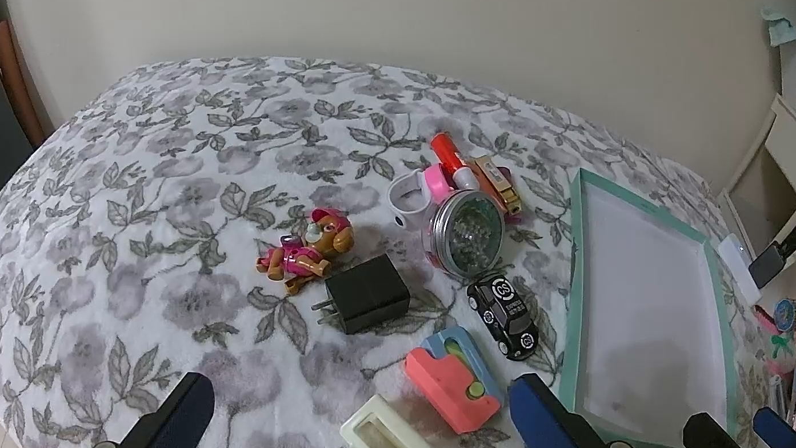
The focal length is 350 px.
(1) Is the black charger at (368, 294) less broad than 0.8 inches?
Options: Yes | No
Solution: No
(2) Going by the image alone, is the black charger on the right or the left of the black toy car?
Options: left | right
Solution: left
